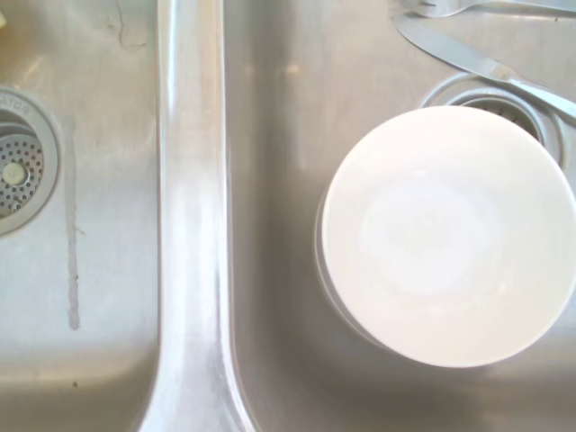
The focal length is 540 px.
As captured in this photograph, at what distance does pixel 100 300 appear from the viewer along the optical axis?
44.8cm

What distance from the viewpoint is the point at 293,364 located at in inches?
16.96

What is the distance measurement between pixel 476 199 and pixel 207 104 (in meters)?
0.203

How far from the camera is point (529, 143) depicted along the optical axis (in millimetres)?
342

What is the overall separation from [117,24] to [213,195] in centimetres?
29.4

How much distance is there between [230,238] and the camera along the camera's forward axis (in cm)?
23.7

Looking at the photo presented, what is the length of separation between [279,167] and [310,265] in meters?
0.086

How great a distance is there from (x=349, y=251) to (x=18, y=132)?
303 mm

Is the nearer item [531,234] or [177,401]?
[177,401]

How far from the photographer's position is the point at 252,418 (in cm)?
23.3

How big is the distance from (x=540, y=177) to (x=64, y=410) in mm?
392

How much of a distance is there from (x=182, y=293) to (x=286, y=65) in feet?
0.920

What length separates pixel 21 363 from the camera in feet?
1.459

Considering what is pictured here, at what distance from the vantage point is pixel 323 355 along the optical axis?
446 mm

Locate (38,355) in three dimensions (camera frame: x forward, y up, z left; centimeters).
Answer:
(44.5, -11.1, 21.0)

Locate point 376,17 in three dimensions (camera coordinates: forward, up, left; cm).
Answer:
(46.1, 17.1, -6.9)

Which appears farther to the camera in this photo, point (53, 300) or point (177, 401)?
point (53, 300)

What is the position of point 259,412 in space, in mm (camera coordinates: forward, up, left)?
(244, -87, 16)

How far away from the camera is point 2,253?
1.475ft

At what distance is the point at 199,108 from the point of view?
0.238 metres

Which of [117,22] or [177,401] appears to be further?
[117,22]
